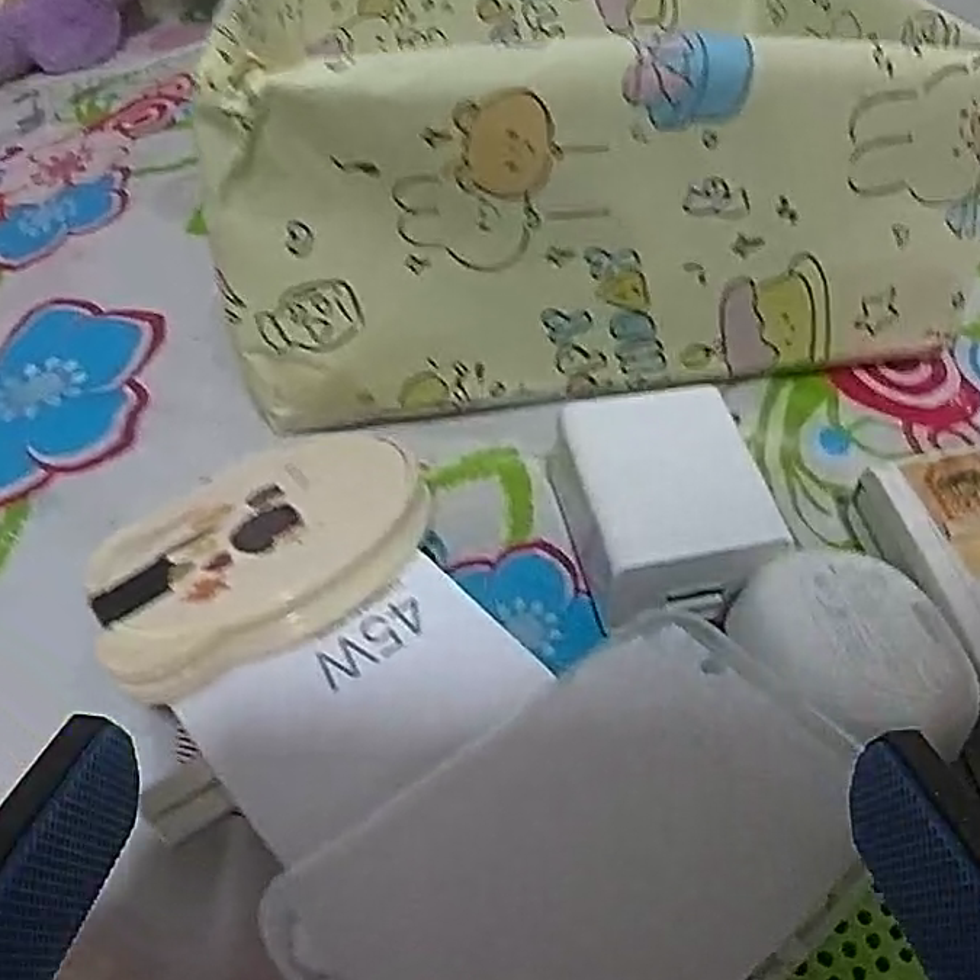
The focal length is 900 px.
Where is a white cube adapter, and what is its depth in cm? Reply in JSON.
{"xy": [668, 490], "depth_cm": 18.0}
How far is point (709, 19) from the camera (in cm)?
29.6
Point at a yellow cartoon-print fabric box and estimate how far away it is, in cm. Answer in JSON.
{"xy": [595, 185], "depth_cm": 18.0}
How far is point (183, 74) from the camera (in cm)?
44.1
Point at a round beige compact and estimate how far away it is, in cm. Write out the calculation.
Pixel: (254, 562)
Edge pixels: (96, 650), (422, 470)
Size in pixels = sqrt((422 - 96)^2 + (650 - 470)^2) = 372 px
Actual size: about 7.3 cm
Distance = focal length * actual size / size in pixels = 900 * 7.3 / 372 = 17.7 cm
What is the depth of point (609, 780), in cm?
12.2
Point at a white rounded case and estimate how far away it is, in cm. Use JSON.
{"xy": [857, 635], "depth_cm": 15.0}
